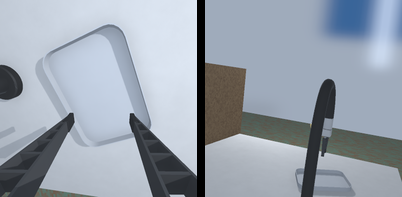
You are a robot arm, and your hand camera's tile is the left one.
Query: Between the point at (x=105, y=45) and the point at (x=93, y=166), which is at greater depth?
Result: the point at (x=93, y=166)
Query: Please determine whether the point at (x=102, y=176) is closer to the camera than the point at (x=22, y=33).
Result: no
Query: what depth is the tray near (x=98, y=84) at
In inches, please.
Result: 10.7in
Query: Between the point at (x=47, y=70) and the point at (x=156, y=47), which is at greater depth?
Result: the point at (x=47, y=70)
